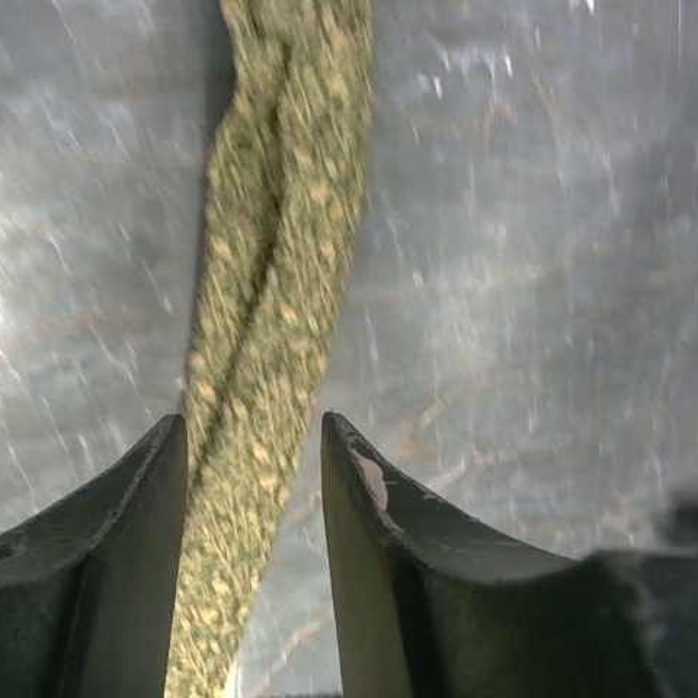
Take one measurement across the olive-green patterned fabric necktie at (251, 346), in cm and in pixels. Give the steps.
Physical size ≈ 5.4 cm
Opposite edges: (192, 341), (328, 354)
Size in the image = √((328 - 192)² + (354 - 341)²) = 137 px
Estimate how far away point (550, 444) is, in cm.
30.2
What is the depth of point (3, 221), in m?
0.219
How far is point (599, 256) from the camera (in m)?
0.280
